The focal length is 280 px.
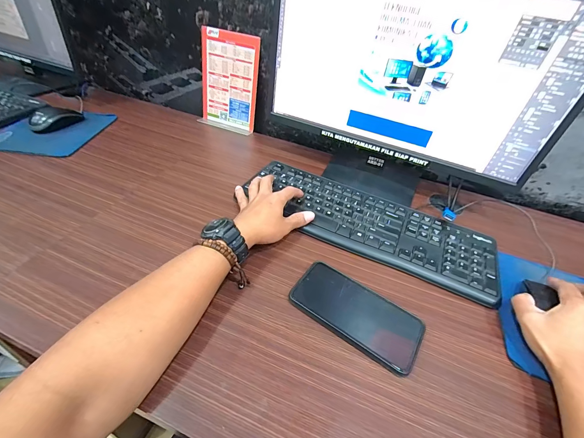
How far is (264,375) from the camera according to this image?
299 millimetres

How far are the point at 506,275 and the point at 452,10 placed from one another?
404 millimetres

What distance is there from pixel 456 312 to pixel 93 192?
1.973 feet

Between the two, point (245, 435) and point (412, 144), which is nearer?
point (245, 435)

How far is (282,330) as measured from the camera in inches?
13.31

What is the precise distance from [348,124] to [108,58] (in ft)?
2.457

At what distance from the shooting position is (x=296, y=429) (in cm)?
26.6

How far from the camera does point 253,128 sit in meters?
0.740

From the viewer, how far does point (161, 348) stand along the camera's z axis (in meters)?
0.266

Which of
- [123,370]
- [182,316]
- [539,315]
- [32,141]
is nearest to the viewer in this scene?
[123,370]

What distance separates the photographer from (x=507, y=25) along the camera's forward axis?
0.389 metres

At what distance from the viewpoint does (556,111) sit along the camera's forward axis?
415 millimetres

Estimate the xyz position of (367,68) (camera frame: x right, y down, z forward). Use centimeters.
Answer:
(13.1, -26.3, 48.8)

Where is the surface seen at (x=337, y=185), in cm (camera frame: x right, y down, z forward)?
(8.9, -6.5, 55.0)

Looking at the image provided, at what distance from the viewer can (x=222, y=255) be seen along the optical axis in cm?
34.1

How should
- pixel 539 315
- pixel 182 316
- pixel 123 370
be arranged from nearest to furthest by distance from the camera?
pixel 123 370 → pixel 182 316 → pixel 539 315

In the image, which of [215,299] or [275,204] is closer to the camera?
[215,299]

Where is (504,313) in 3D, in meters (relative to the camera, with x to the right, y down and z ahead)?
(0.289, 0.128, 0.381)

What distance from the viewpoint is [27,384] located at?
0.688 feet

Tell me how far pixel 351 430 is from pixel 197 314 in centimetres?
19.4

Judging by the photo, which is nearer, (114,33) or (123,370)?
(123,370)

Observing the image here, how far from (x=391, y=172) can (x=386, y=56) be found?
236 mm

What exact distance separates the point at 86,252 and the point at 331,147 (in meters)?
0.565
